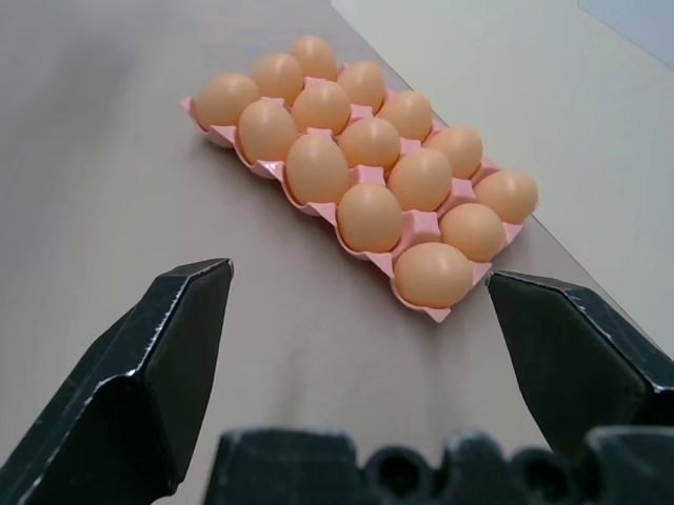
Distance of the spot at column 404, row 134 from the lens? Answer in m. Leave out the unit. 0.306
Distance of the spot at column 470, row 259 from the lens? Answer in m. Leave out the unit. 0.256
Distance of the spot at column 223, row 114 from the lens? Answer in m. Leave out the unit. 0.289
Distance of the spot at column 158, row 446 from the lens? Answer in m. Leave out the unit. 0.063
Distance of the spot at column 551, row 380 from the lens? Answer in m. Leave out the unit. 0.077
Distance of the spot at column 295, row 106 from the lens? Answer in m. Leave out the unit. 0.298
